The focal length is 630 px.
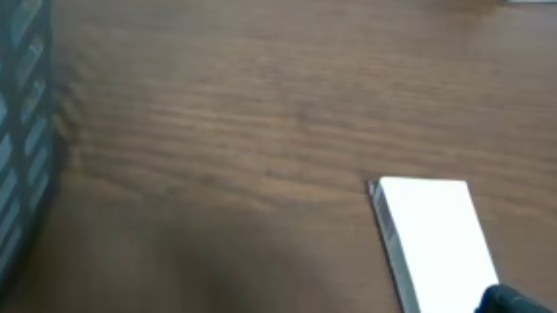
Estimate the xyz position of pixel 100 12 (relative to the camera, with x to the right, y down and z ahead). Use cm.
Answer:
(-12.8, -10.4, 43.7)

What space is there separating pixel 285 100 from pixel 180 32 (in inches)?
3.62

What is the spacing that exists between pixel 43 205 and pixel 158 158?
0.077 metres

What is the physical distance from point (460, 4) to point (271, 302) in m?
0.296

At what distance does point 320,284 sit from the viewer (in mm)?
343

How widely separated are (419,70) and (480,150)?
2.83 inches

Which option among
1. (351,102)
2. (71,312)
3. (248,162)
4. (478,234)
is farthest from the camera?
(351,102)

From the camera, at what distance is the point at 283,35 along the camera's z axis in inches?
17.79

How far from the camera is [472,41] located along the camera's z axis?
48.0 cm

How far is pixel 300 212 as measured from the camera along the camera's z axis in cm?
36.7

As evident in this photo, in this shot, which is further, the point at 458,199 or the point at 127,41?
the point at 127,41

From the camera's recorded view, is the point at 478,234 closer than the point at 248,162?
Yes

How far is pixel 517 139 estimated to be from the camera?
42.9 cm

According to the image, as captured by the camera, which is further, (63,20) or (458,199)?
(63,20)

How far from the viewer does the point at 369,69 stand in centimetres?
44.6

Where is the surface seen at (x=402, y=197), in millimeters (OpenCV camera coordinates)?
(65, 21, 356)

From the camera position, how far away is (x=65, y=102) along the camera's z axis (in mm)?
384

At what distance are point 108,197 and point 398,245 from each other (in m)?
0.158

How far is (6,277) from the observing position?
29.0cm

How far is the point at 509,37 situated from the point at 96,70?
12.00 inches

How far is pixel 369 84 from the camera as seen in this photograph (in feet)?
1.434

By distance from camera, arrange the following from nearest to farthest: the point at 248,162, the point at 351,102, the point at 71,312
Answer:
the point at 71,312 → the point at 248,162 → the point at 351,102

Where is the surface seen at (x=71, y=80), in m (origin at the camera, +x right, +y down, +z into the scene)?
(-0.135, -0.049, 0.396)
